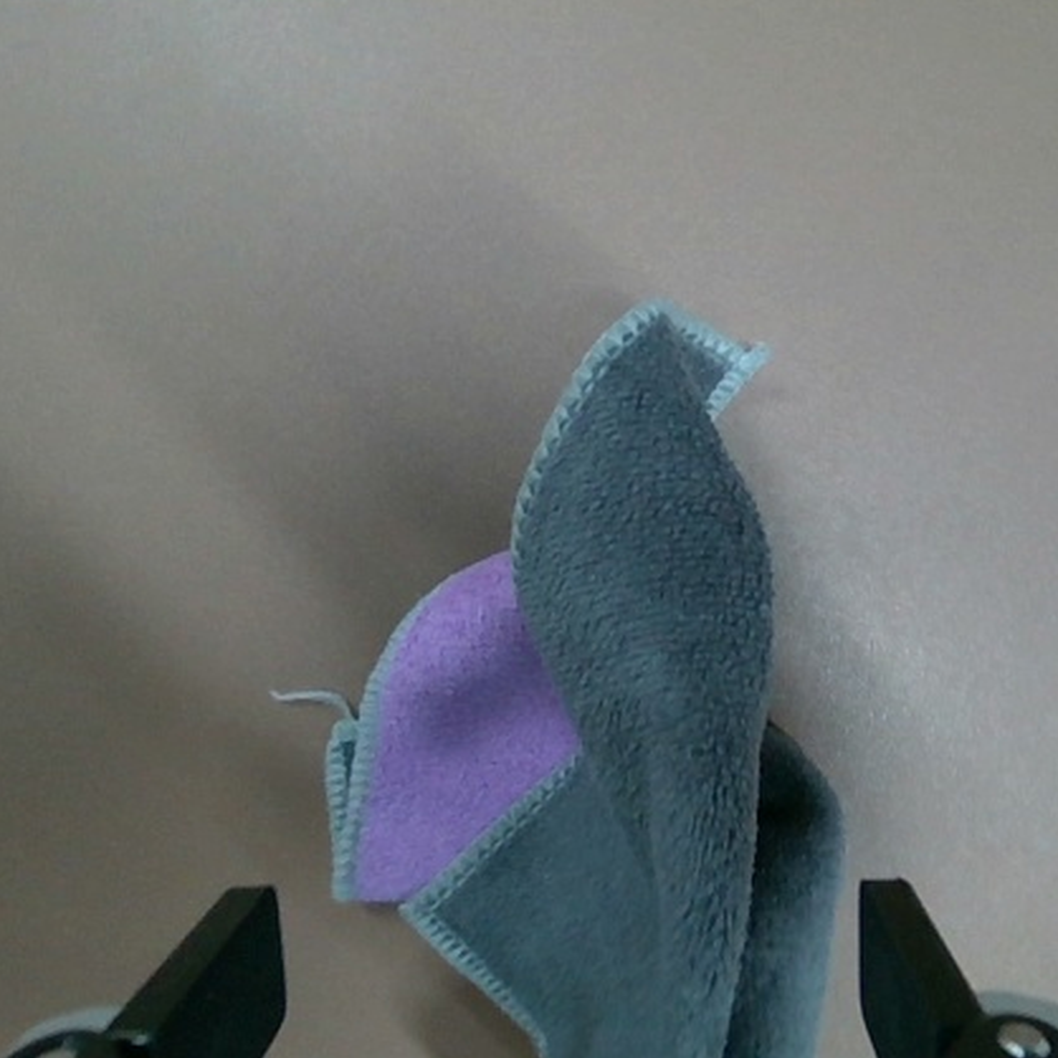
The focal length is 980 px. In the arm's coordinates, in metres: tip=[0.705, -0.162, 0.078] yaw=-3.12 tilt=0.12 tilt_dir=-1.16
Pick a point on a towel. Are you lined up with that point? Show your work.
Towel: pixel (573, 793)
Where the gripper would land: (605, 784)
Gap right in the picture ≈ -0.008 m
Gap up in the picture ≈ -0.003 m
Picture right, in the arm's axes = (cos(yaw), sin(yaw)) = (cos(-3.12), sin(-3.12)) = (-1.000, -0.022)
Picture up, in the arm's axes = (-sin(yaw), cos(yaw)) = (0.022, -1.000)
Move = gap right * picture right + gap up * picture up = -0.008 * (-1.000, -0.022) + (-0.003) * (0.022, -1.000) = (0.008, 0.003) m
Target = tip + move = (0.705, -0.162) + (0.008, 0.003) = (0.713, -0.159) m
Distance to move = sqrt(0.008^2 + 0.003^2) = 0.009 m
Lined up (within 0.02 m)? 0.009 < 0.02, so yes
